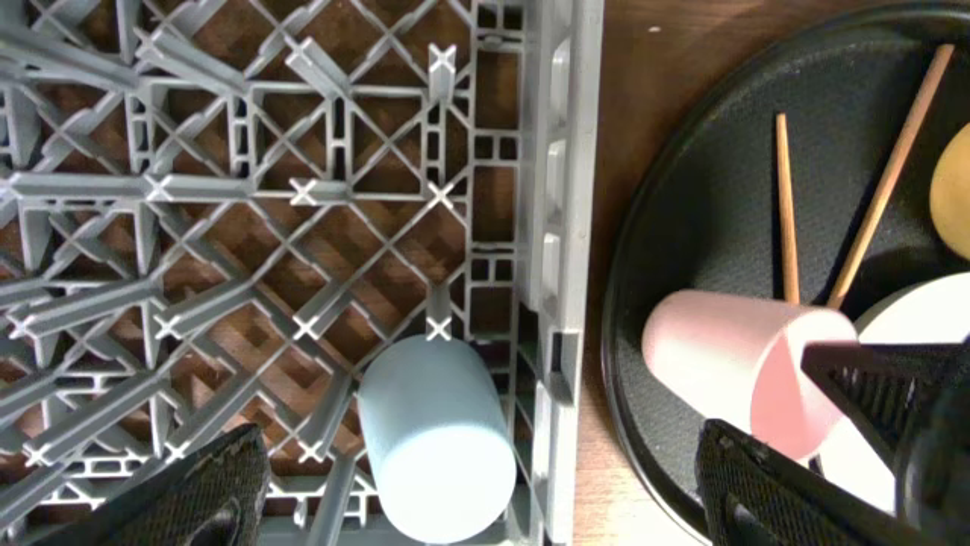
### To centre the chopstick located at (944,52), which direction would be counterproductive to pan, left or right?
left

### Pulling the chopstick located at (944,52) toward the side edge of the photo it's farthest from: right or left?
left

